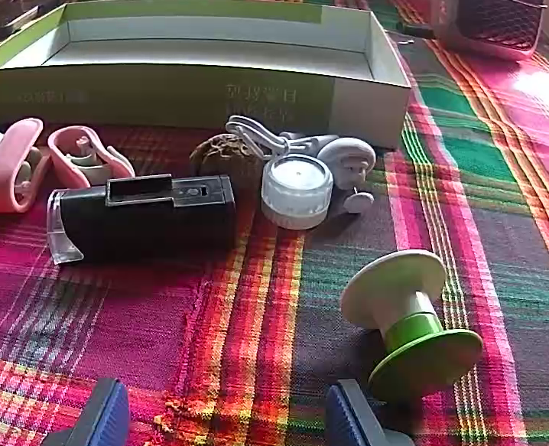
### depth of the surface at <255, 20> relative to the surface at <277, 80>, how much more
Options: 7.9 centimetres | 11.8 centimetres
11.8 centimetres

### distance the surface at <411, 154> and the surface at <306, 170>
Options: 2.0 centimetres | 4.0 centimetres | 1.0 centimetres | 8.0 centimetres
8.0 centimetres

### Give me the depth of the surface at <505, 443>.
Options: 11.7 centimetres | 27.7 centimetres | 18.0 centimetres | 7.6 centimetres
11.7 centimetres

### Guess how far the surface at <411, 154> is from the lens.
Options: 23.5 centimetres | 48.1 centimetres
23.5 centimetres

